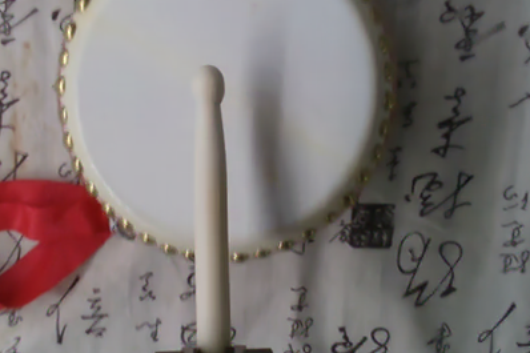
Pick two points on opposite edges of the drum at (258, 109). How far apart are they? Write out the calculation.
True span ≈ 16.2 cm
Edges: (59, 109), (393, 109)
Span in pixels = 393 − 59 = 334 px
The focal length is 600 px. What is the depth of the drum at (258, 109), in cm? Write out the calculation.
Depth = focal length × true span ÷ span in pixels = 600 × 16.2 ÷ 334 = 29.1 cm
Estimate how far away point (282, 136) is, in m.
0.28
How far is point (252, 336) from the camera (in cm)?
42.2
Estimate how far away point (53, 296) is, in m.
0.43
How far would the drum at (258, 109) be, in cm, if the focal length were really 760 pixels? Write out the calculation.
Depth = focal length × true span ÷ span in pixels = 760 × 16.2 ÷ 334 = 36.9 cm
